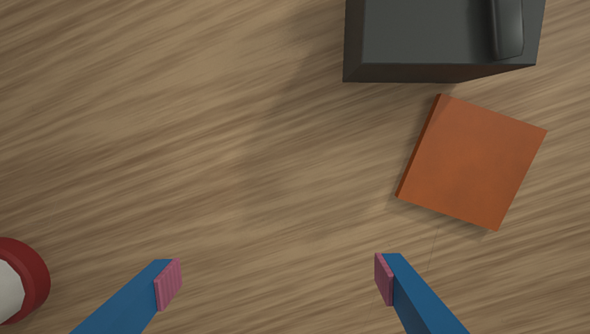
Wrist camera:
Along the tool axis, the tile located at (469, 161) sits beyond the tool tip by 15.5 cm.
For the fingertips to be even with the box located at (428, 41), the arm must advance 8.0 cm.
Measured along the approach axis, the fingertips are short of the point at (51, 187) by 17.0 cm.
